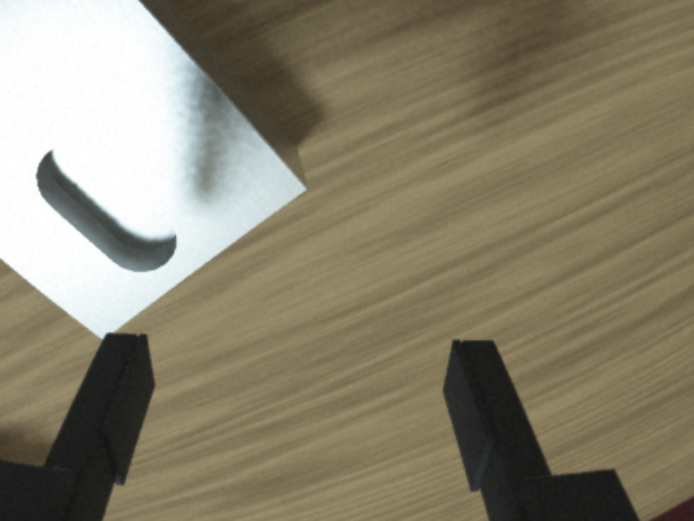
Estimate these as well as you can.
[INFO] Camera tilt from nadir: 36 degrees
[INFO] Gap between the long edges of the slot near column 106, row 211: 2.5 centimeters
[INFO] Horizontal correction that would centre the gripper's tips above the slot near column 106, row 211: 5.6 centimeters
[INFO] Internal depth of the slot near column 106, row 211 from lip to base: 1.4 centimeters
